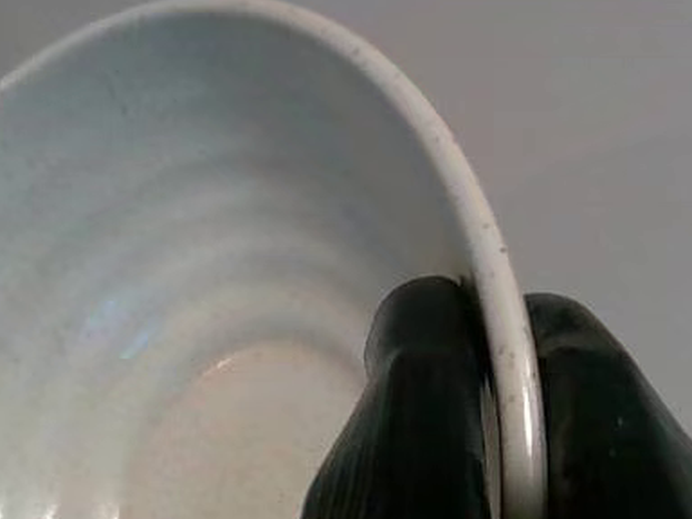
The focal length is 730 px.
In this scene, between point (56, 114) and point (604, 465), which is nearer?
point (604, 465)

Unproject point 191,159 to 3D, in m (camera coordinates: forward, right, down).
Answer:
(0.154, -0.031, -0.021)

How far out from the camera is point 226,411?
15.6cm

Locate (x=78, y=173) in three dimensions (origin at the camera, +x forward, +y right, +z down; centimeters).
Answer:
(16.0, -5.5, -1.8)

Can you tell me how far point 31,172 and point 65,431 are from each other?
0.057 m

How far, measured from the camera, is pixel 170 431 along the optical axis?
0.162m

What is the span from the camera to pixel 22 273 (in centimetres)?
16.7

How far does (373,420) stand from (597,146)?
0.450 feet

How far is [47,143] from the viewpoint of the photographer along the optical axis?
0.513 feet

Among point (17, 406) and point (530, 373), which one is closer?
point (530, 373)

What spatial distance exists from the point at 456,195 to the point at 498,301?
1.4 cm

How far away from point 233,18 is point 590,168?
0.329 ft

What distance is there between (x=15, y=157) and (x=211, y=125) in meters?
0.043

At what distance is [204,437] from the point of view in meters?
0.156

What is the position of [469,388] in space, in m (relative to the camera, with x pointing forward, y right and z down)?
(0.070, 0.012, 0.012)

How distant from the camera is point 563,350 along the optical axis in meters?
0.073

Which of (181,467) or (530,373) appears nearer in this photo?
(530,373)

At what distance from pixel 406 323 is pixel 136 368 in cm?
10.4

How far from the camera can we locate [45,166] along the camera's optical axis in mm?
159

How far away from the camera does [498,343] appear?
72 mm

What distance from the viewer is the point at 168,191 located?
15.9cm
